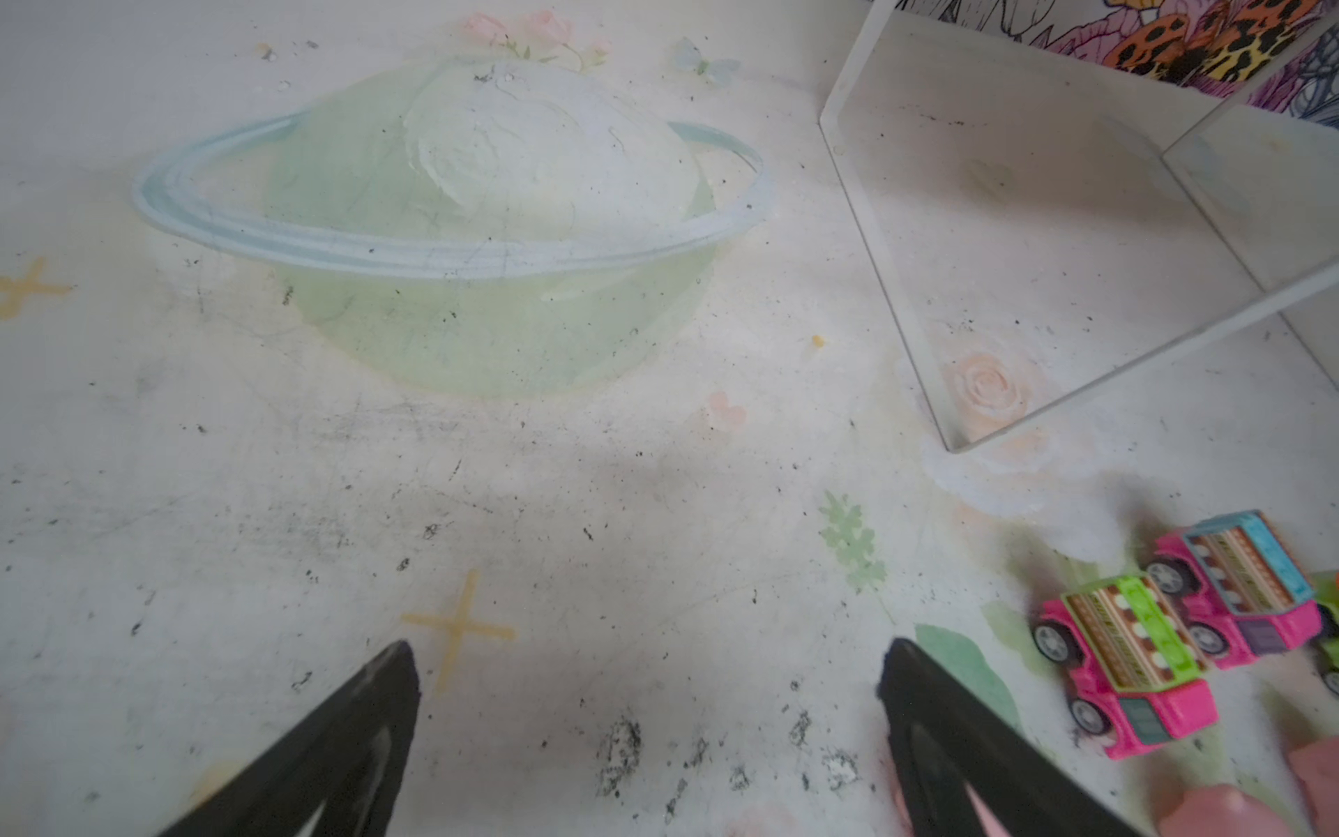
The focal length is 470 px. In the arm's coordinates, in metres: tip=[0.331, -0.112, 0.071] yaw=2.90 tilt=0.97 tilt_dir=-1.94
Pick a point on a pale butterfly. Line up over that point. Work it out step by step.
Pale butterfly: pixel (718, 71)
Going straight down, the gripper lands at: (615, 674)
Gap right in the image ≈ 0.053 m
Gap up in the image ≈ 0.306 m
Image right, in the arm's axes = (cos(yaw), sin(yaw)) = (cos(2.90), sin(2.90)) = (-0.971, 0.239)
Image up, in the arm's axes = (-sin(yaw), cos(yaw)) = (-0.239, -0.971)
Move = gap right × image right + gap up × image up = 0.053 × (-0.971, 0.239) + 0.306 × (-0.239, -0.971) = (-0.125, -0.284) m
New position = tip + move = (0.331, -0.112) + (-0.125, -0.284) = (0.206, -0.396) m
Length of the move = √((-0.125)² + (-0.284)²) = 0.310 m
Lined up before moving (within 0.02 m)? 0.310 ≥ 0.02, so no
